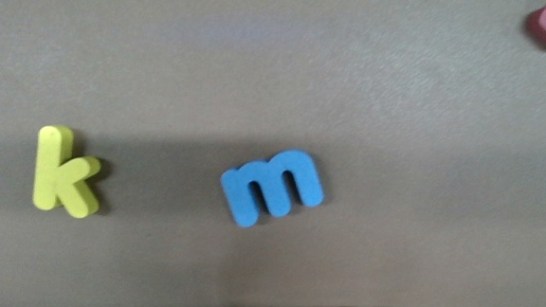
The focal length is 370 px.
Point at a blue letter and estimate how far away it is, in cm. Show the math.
Pixel: (266, 173)
Opposite edges: (228, 201), (316, 173)
Apparent span = sqrt((316 - 228)^2 + (201 - 173)^2) = 92 px
Physical span: about 3.7 cm
Depth = focal length * physical span / apparent span = 370 * 3.7 / 92 = 14.9 cm
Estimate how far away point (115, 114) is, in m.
0.146
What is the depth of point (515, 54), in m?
0.142
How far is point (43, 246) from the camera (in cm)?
15.7
